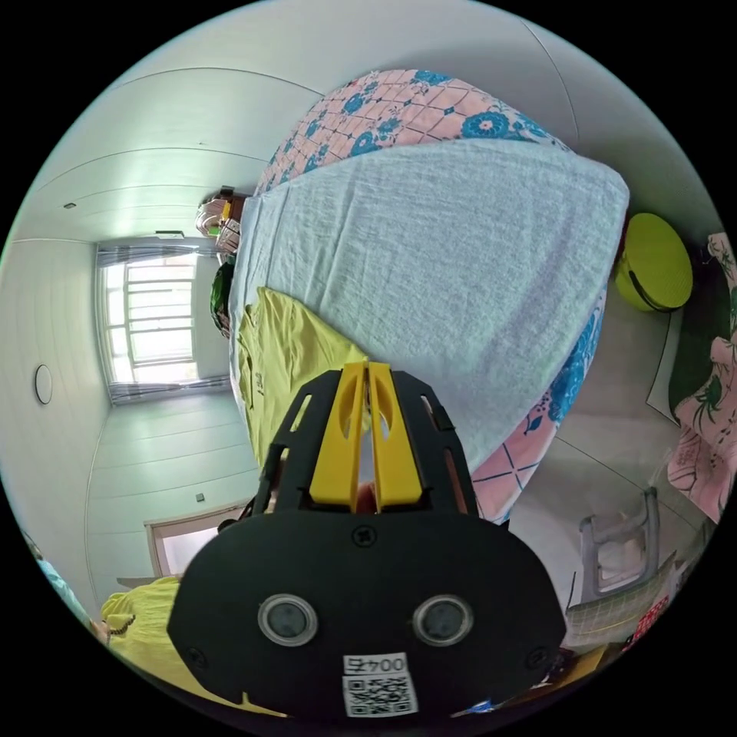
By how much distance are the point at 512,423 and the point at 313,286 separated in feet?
1.207

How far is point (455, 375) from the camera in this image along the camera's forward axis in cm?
19.4

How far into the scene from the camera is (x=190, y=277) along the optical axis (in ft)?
9.418

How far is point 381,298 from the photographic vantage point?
25.2 centimetres

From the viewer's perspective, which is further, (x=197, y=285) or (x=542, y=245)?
(x=197, y=285)

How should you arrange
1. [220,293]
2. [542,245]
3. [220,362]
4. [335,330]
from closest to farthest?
[542,245] < [335,330] < [220,293] < [220,362]

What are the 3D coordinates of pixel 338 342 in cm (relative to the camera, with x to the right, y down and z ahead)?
(-5.0, -4.8, 32.2)

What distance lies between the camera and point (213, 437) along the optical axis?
3053mm

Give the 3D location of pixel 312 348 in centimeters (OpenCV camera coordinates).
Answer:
(-10.8, -4.7, 38.8)

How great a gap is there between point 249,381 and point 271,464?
0.920 meters

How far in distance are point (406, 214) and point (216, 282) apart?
7.787 ft

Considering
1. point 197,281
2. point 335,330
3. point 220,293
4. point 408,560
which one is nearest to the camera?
point 408,560

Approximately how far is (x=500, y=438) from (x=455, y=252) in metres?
0.175

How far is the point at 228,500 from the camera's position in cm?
233.0

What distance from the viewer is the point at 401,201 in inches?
8.15

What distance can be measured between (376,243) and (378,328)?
4.38 inches

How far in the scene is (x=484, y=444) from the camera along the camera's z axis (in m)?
0.177

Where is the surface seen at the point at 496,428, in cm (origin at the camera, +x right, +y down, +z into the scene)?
(11.1, 4.9, 16.8)

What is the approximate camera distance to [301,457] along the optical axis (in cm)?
6.9

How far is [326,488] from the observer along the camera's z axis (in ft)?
0.200

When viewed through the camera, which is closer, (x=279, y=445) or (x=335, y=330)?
(x=279, y=445)

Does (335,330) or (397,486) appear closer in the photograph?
(397,486)

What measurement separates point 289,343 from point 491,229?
434 millimetres
